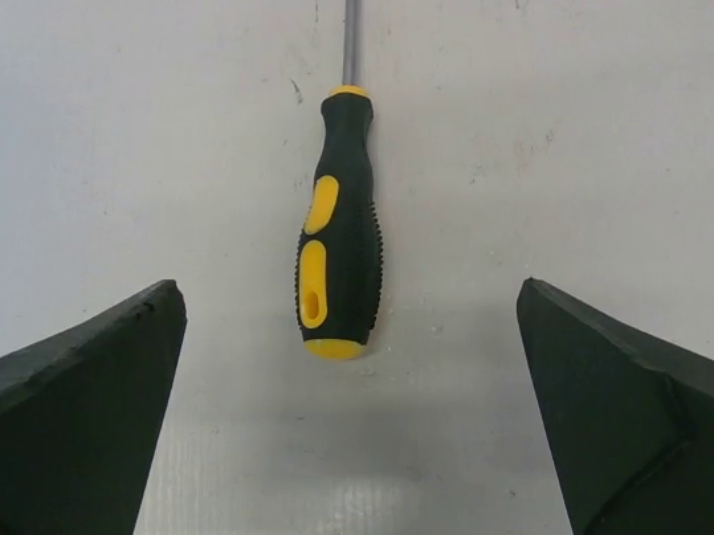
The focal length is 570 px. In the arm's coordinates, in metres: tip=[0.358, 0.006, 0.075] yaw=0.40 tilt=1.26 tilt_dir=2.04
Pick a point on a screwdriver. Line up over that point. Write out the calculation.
Screwdriver: at (338, 235)
Going straight down, the gripper lands at: (381, 326)
Offset right in the picture ≈ -0.011 m
Offset up in the picture ≈ 0.028 m
Picture right, in the arm's axes = (cos(yaw), sin(yaw)) = (cos(0.40), sin(0.40)) = (0.921, 0.389)
Picture up, in the arm's axes = (-sin(yaw), cos(yaw)) = (-0.389, 0.921)
Move = offset right * picture right + offset up * picture up = -0.011 * (0.921, 0.389) + 0.028 * (-0.389, 0.921) = (-0.021, 0.022) m
New position = tip + move = (0.358, 0.006) + (-0.021, 0.022) = (0.337, 0.028) m
Length of the move = sqrt((-0.021)^2 + 0.022^2) = 0.030 m
Lined up before the move (within 0.02 m)? 0.030 >= 0.02, so no
